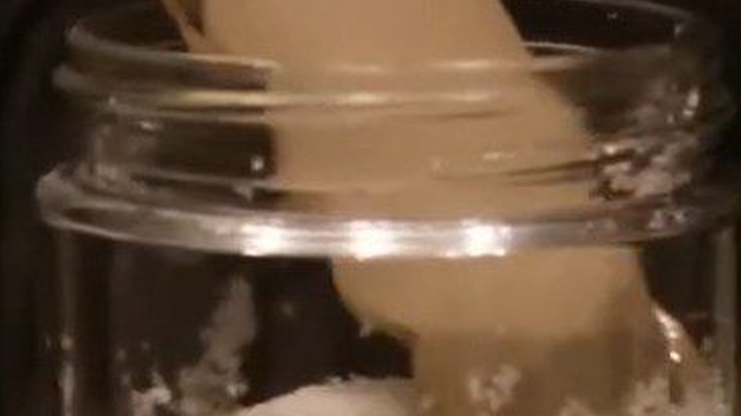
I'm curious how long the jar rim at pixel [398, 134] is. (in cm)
8.2
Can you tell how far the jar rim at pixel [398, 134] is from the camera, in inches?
18.7
